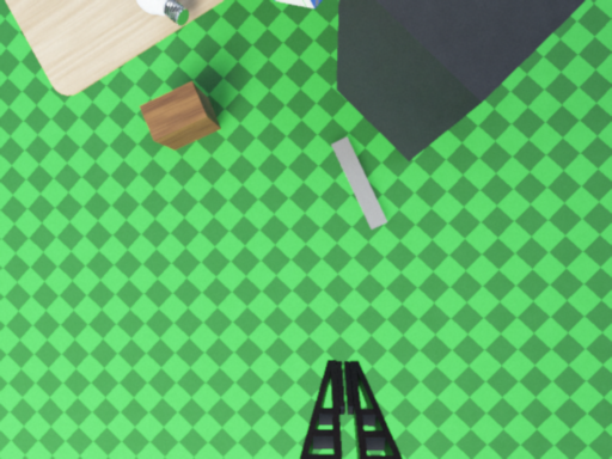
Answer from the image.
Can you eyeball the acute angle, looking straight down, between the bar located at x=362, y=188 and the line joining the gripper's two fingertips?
64°.
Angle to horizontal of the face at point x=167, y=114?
0°.
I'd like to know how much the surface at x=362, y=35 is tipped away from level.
90°.
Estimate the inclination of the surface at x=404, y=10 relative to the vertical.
90°.
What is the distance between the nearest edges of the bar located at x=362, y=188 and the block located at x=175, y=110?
90 mm.
